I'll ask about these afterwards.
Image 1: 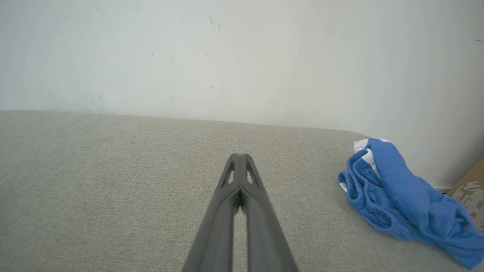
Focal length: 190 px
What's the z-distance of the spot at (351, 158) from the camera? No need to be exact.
The depth is 30 cm.
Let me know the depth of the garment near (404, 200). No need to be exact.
Close to 22 cm.
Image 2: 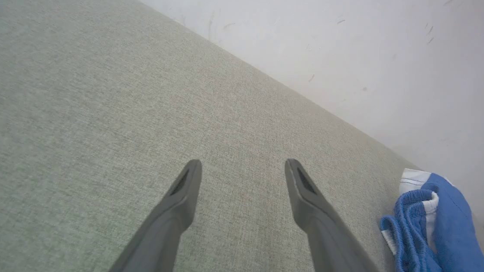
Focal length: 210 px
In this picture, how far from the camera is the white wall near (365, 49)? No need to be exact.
About 45 cm from the camera.
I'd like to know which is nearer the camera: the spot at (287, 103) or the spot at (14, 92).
The spot at (14, 92) is nearer the lens.
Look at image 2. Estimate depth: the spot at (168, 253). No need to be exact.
About 7 cm.
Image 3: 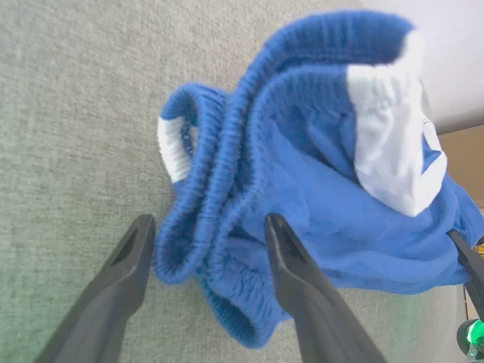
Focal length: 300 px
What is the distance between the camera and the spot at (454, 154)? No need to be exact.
Close to 96 cm.
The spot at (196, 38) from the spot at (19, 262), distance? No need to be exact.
Best guess: 11 cm.
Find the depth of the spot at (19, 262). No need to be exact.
Roughly 8 cm from the viewpoint.
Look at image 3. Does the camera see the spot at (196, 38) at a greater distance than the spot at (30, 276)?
yep
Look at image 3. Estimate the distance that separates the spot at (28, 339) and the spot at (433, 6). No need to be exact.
Close to 72 cm.
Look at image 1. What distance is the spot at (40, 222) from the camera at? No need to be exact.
Somewhere near 21 cm.
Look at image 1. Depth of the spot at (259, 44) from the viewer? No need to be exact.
Roughly 46 cm.
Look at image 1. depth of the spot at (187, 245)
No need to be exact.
I'd estimate 20 cm.
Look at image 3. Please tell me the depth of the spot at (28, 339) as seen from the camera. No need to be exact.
It's roughly 8 cm from the lens.
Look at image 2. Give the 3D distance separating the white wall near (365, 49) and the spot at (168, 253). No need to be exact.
About 53 cm.
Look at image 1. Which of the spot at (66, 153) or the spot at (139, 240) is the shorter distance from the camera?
The spot at (139, 240) is closer to the camera.
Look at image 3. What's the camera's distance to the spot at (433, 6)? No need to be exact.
Roughly 54 cm from the viewpoint.
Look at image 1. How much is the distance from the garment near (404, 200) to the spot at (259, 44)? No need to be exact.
Just about 42 cm.
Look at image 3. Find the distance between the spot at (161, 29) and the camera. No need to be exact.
The spot at (161, 29) sits about 12 cm away.
